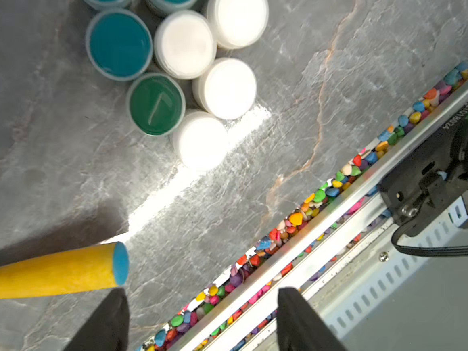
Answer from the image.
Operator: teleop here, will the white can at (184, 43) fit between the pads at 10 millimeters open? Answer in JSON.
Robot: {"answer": false}
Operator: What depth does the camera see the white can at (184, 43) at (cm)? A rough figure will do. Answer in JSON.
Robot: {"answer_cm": 15}
